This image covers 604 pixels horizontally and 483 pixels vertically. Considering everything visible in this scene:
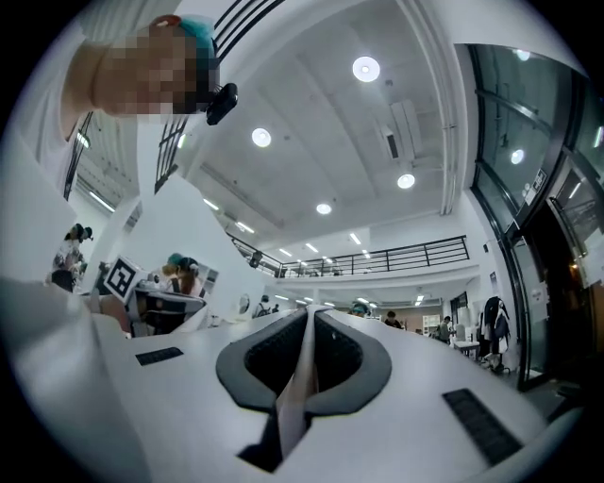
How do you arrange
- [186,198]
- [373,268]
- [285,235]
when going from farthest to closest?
1. [285,235]
2. [373,268]
3. [186,198]

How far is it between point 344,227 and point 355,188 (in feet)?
5.462

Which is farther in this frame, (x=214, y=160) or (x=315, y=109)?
(x=214, y=160)

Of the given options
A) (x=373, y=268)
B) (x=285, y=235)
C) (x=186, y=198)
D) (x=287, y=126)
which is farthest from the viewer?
(x=285, y=235)

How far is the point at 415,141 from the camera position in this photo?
2.657 m

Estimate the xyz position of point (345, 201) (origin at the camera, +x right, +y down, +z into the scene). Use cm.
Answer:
(158.8, -174.0, 593.1)

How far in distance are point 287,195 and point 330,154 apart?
107.01 inches

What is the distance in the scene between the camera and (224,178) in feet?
18.949

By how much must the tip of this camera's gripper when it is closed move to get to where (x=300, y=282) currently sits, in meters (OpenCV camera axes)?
(-0.339, 1.655, 5.772)

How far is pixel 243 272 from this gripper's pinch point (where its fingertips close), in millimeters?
4426

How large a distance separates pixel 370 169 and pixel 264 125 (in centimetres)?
377.2

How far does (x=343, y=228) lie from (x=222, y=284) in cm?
482.9

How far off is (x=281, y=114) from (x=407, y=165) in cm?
405.4

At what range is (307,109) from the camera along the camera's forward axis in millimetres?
3195

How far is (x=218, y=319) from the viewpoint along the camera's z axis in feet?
9.904

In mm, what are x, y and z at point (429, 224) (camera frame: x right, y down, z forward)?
(4111, -609, 4015)

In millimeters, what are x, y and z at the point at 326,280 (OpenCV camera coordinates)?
(636, 1436, 5183)

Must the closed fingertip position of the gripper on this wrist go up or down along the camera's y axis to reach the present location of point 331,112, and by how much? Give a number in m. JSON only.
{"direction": "up", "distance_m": 3.635}

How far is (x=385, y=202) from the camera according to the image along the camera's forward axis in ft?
16.667

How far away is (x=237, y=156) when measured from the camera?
4.764 meters

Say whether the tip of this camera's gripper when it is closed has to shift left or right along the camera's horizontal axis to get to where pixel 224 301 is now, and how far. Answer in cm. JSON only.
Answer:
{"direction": "left", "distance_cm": 220.6}

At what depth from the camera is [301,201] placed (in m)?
6.436

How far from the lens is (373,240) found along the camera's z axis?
520.4cm

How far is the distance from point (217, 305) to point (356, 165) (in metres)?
5.923

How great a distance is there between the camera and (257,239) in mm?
9649

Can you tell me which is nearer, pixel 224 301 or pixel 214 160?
pixel 224 301

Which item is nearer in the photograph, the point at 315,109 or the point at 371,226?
the point at 315,109
